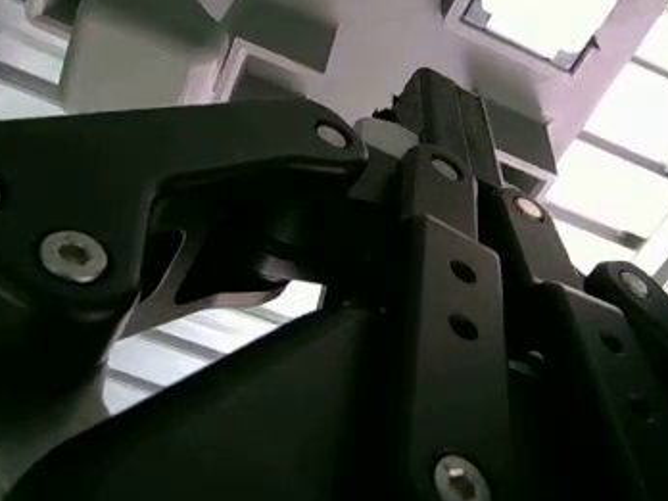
Say the depth of the spot at pixel 501,463.
~0.072 m
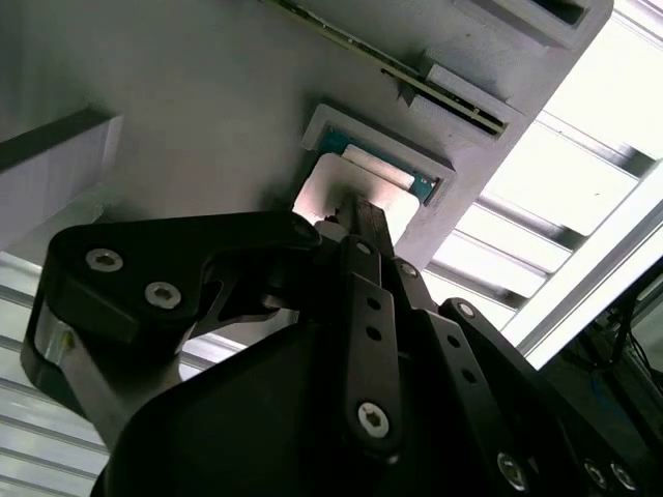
Say the depth of the spot at pixel 41,304.
~0.075 m
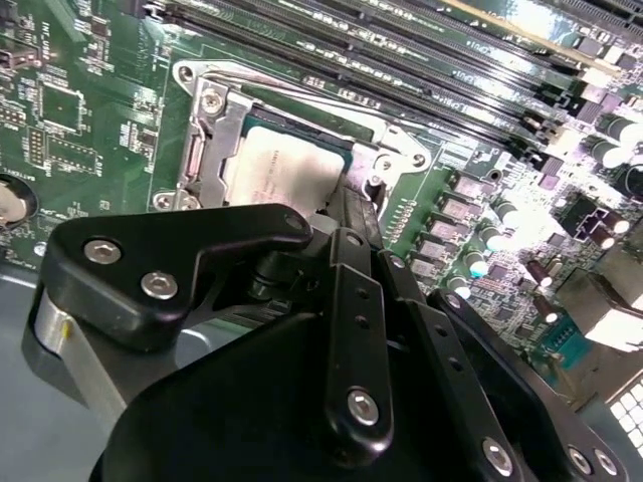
Say the depth of the spot at pixel 156,358.
~0.073 m
